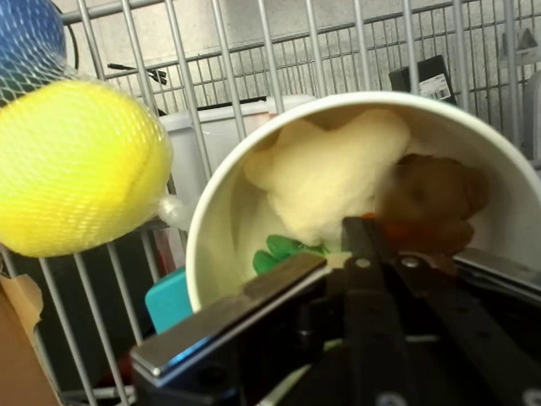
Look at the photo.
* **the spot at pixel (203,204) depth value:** 13.8 centimetres
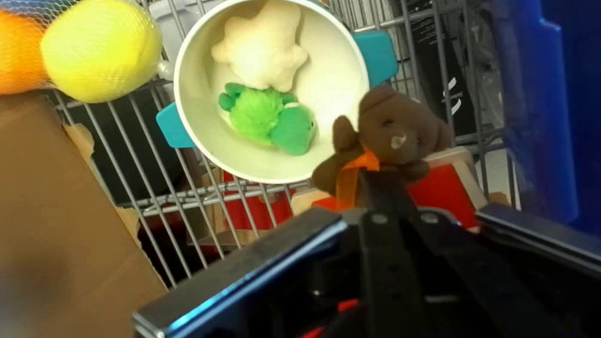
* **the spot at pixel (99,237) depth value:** 38.5 centimetres
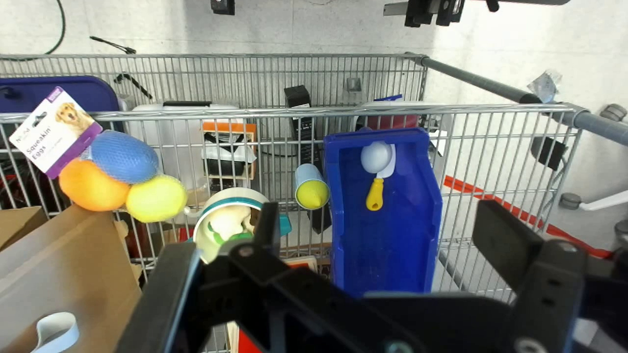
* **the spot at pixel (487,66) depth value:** 125.8 centimetres
